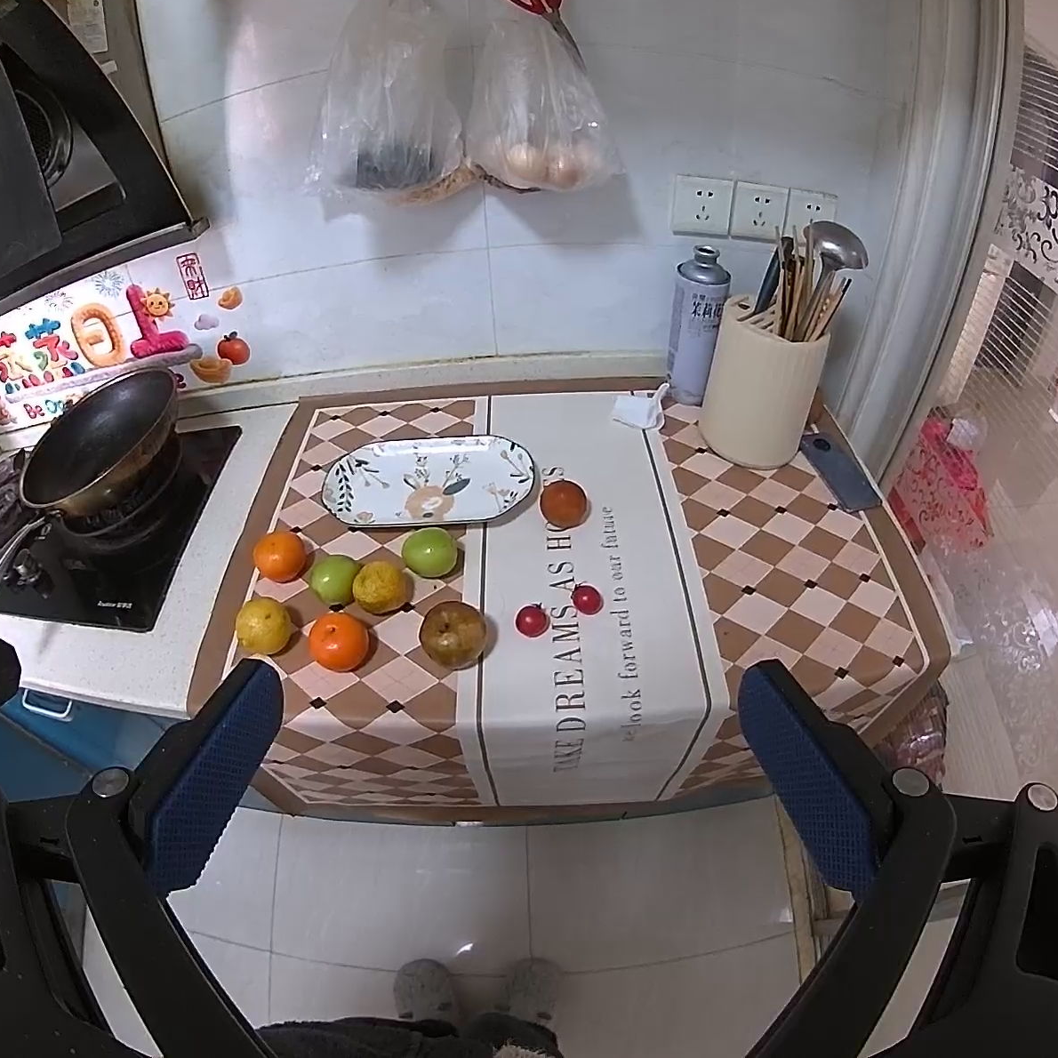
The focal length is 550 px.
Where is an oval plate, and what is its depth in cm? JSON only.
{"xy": [457, 477], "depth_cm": 73.1}
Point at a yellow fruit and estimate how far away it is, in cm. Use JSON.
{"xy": [264, 622], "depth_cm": 53.1}
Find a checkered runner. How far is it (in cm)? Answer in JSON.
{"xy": [797, 582], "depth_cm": 58.3}
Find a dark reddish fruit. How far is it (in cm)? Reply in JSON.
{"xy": [531, 622], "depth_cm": 55.9}
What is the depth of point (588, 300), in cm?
79.6
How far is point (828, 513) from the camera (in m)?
0.652
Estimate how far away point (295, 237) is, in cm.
69.7
